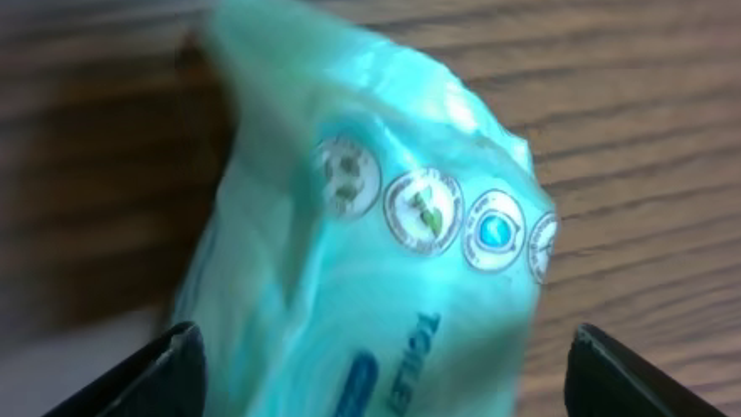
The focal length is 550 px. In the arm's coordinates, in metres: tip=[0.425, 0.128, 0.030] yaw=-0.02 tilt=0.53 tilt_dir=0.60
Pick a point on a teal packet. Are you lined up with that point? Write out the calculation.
Teal packet: pixel (358, 296)
Going straight down, the gripper lands at: (383, 354)
Gap right in the image: about -0.009 m
Gap up in the image: about 0.017 m
Image right, in the arm's axes = (cos(yaw), sin(yaw)) = (cos(-0.02), sin(-0.02)) = (1.000, -0.020)
Image up, in the arm's axes = (-sin(yaw), cos(yaw)) = (0.020, 1.000)
Move = gap right * image right + gap up * image up = -0.009 * (1.000, -0.020) + 0.017 * (0.020, 1.000) = (-0.009, 0.017) m
Target = tip + move = (0.425, 0.128) + (-0.009, 0.017) = (0.416, 0.145) m
Length of the move = sqrt((-0.009)^2 + 0.017^2) = 0.019 m
Lined up (within 0.02 m)? 0.019 < 0.02, so yes
